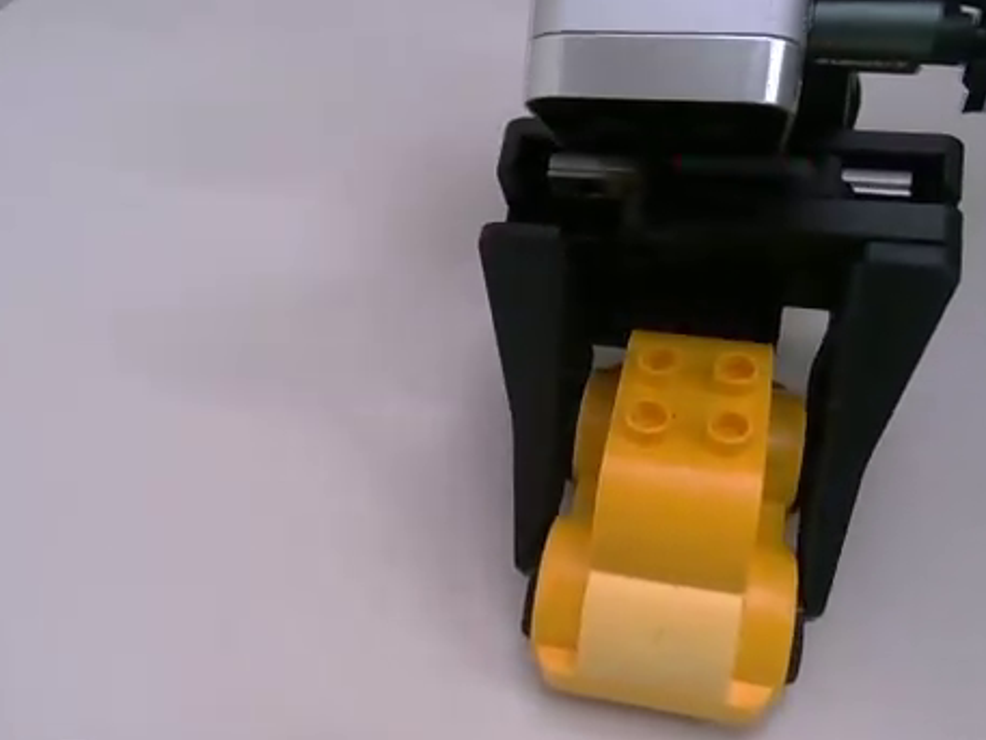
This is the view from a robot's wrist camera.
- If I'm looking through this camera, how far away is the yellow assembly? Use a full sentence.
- Seen from the camera, the yellow assembly lies at a depth of 173 millimetres.
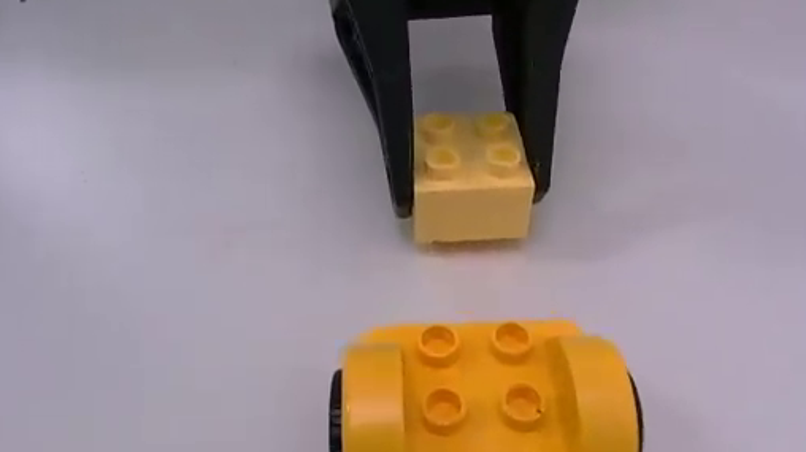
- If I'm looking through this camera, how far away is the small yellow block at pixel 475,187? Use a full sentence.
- Seen from the camera, the small yellow block at pixel 475,187 lies at a depth of 163 millimetres.
